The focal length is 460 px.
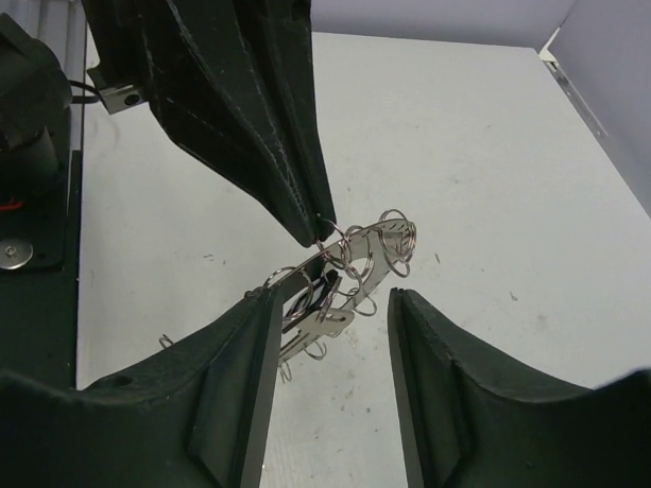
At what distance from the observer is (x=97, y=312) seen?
1.263 ft

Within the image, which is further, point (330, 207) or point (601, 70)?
point (601, 70)

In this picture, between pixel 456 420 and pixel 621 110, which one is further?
pixel 621 110

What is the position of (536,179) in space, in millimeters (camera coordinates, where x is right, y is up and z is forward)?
(286, 87, 609)

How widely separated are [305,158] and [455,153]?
18.82 inches

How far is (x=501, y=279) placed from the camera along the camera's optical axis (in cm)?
50.2

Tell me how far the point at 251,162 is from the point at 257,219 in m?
0.301

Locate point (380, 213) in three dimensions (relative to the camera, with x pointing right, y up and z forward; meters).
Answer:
(0.062, 0.034, 0.513)

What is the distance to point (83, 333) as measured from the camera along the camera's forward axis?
0.374m

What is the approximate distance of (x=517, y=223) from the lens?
21.86 inches

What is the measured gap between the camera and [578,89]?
0.775 metres

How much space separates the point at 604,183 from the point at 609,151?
0.094 m

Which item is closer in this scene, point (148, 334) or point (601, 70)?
point (148, 334)

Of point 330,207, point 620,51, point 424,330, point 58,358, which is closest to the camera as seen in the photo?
point 424,330

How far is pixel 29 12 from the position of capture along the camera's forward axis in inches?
22.05

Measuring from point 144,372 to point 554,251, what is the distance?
1.827ft

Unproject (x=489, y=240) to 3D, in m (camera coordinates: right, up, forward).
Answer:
(0.191, 0.004, 0.529)

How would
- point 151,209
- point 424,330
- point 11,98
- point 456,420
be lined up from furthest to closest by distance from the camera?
point 151,209 → point 11,98 → point 424,330 → point 456,420

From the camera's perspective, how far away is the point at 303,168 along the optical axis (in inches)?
6.46

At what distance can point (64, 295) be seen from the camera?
38.5 cm

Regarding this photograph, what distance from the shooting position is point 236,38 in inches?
5.48

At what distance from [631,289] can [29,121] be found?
636mm

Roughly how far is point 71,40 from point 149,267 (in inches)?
12.88
